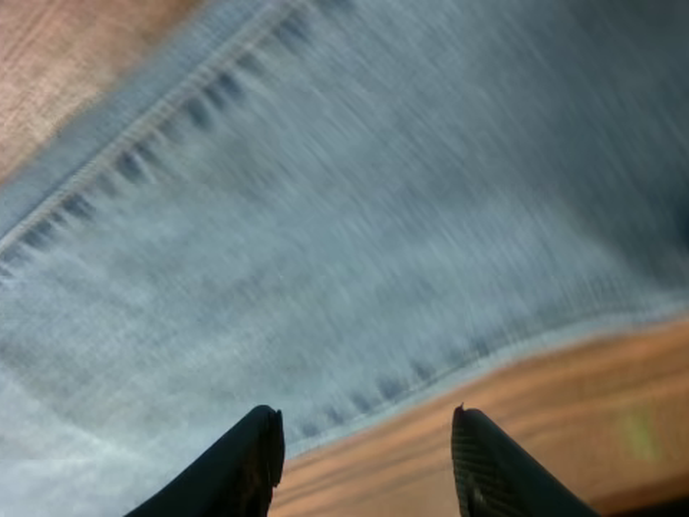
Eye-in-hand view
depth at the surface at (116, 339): 195 mm.
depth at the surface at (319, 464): 233 mm.
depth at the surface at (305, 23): 117 mm.
